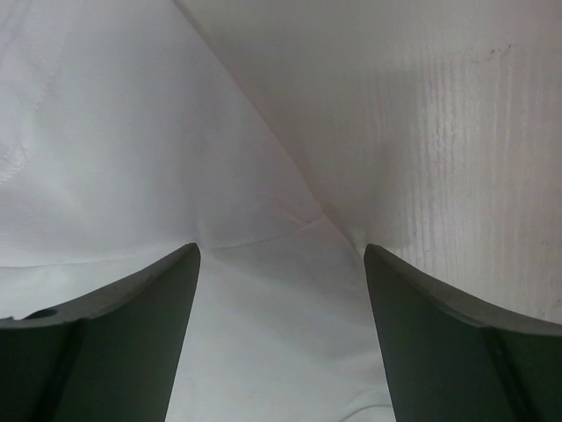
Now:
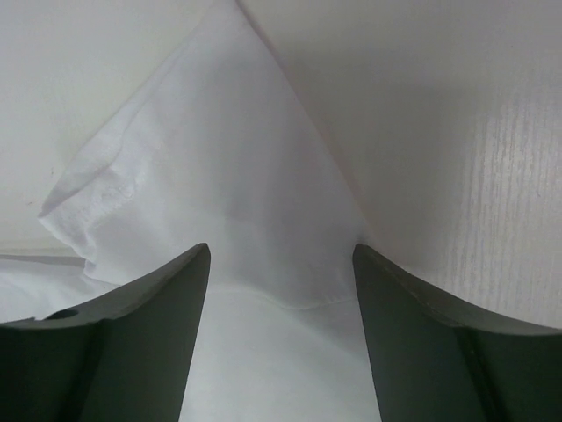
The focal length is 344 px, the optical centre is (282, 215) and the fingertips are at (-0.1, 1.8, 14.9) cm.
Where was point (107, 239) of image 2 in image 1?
[3, 219]
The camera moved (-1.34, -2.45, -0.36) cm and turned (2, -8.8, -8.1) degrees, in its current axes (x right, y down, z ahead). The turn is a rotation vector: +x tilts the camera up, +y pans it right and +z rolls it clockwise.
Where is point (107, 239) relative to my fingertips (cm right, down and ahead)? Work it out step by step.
Match in image 1: (3, 219)
Lens distortion: small
Corrected for the turn = (3, 219) rotated by (-2, 8.8, 8.1) degrees = (83, 198)
Shift in y = 198 - 239 = -41 px
Pixels from centre = 198 - 215 = -17 px
Depth = (focal length * move down - pixels from centre * move ahead) / shift = (344 * (-2.45) - (-17) * (-0.36)) / (-41) = (-842.8 - 6.12) / (-41) = -848.92 / (-41) = 20.7 cm
Right of the camera = (x - centre x) * depth / focal length = (107 - 282) * 20.7 / 344 = -10.5 cm
Down from the camera = (y - centre y) * depth / focal length = (239 - 215) * 20.7 / 344 = 1.4 cm
Offset = (right, down, depth) - fingertips = (-10.5, 1.4, 20.7) - (-0.1, 1.8, 14.9) = (-10.4, -0.4, 5.8) cm
Would the fingertips close on that exact spot? no
